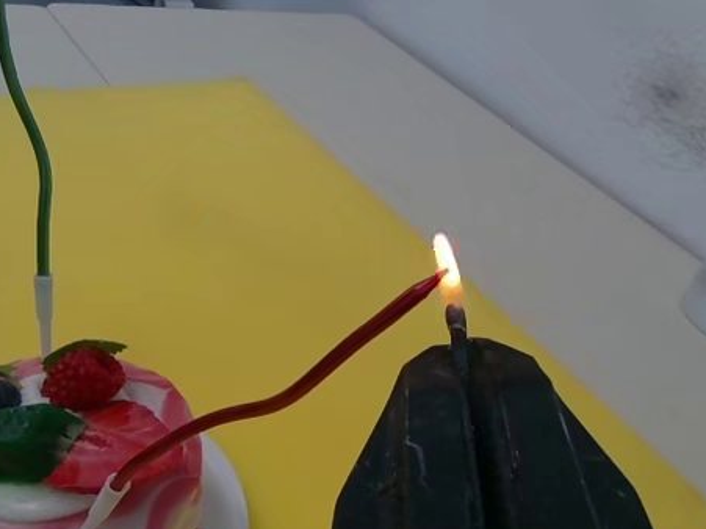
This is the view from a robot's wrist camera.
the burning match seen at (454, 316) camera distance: 99 mm.
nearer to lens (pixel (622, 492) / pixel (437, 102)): Pixel (622, 492).
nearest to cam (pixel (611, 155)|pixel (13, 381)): Pixel (13, 381).
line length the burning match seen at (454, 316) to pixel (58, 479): 103 mm.
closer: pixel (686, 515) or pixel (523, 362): Pixel (523, 362).
